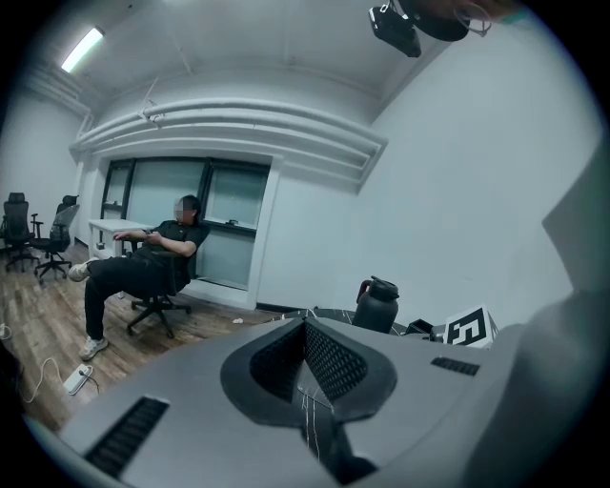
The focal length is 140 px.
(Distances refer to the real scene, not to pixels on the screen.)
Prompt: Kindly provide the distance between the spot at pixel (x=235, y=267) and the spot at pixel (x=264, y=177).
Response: 1.23 m

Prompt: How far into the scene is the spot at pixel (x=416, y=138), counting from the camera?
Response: 0.69 m

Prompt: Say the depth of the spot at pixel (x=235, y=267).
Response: 1.83 m

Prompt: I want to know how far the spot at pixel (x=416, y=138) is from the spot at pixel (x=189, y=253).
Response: 1.85 m

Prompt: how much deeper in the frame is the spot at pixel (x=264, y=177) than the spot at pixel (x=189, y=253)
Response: 0.72 m

